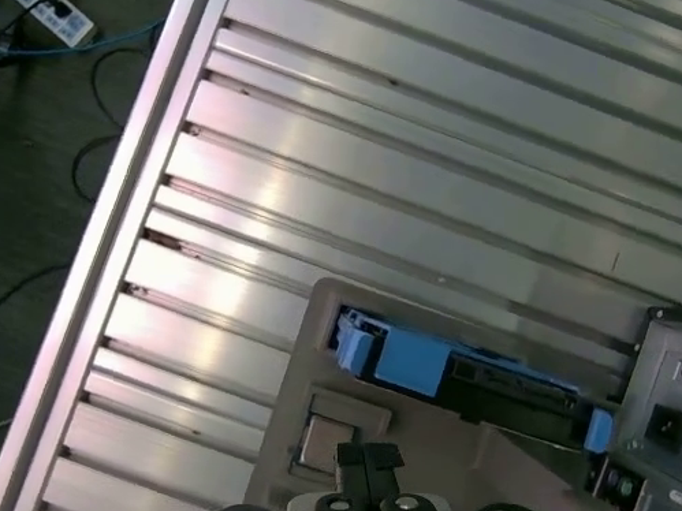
I want the depth gap: how far behind the surface at (283, 324) is the surface at (110, 38) in millimeters? Answer: around 840 millimeters
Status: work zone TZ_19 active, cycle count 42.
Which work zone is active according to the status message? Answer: TZ_19
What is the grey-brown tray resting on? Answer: The tray is on a slotted metal table.
Which one's further back, the surface at (144, 342) or the spot at (443, 365)? Answer: the surface at (144, 342)
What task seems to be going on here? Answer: Picking parts from a tray
How far is the spot at (443, 365) to the surface at (66, 152) in millimeters? Answer: around 1207 millimeters
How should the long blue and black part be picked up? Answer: Gently, without squeezing too hard
Is the surface at (66, 152) further back in the scene than the surface at (155, 410)? Answer: yep
